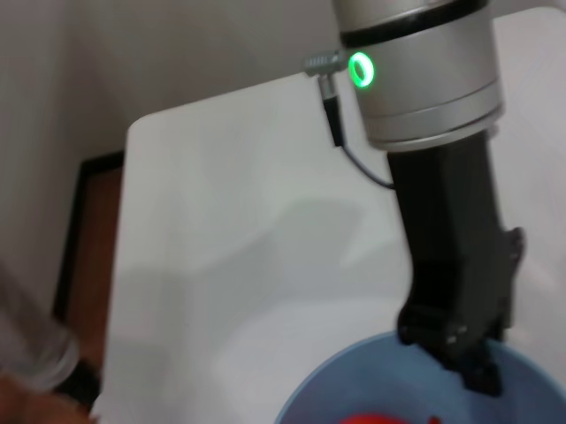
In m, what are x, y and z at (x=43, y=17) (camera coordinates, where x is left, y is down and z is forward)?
(0.526, -0.422, 1.160)

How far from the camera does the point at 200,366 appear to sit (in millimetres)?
407

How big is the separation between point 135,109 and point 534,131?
1078mm

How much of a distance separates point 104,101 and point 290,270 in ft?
3.488

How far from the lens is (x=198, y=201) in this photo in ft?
1.793

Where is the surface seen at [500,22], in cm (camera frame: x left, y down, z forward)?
(-26.2, -23.8, 67.2)

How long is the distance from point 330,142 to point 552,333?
0.289 metres

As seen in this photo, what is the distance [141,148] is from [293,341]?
34.4cm

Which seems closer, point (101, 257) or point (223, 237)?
point (223, 237)

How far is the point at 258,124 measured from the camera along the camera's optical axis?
621 mm

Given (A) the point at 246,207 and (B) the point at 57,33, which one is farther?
(B) the point at 57,33

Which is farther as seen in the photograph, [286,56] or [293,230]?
[286,56]

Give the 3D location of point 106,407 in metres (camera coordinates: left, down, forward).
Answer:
(0.135, 0.144, 0.400)

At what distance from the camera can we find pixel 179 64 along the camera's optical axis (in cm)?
126.7

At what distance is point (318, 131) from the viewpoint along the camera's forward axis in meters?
0.587

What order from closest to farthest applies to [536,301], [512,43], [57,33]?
1. [536,301]
2. [512,43]
3. [57,33]

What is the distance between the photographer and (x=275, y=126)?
2.009 feet

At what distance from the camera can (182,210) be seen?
0.542 m

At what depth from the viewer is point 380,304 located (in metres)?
0.409

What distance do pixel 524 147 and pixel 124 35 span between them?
0.993 meters

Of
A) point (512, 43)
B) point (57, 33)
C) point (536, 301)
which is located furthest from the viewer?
point (57, 33)

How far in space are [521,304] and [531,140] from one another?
191mm

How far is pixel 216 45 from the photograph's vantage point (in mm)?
1217
